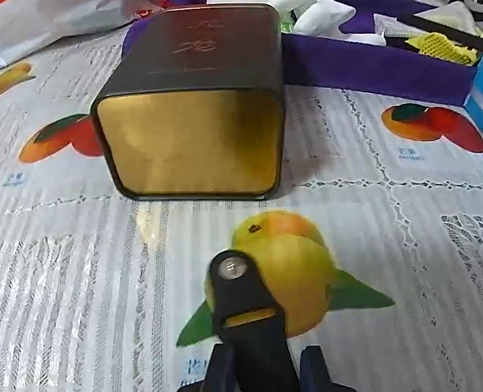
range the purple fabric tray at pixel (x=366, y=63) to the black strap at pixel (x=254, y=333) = 20.5 centimeters
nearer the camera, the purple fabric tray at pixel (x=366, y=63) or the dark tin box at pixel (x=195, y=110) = The dark tin box
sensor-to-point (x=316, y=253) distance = 15.3 centimeters
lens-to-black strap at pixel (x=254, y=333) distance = 12.1 centimeters
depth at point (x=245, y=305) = 13.0 centimeters
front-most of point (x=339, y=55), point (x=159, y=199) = Point (x=159, y=199)
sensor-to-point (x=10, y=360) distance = 11.8 centimeters
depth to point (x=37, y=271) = 15.0 centimeters
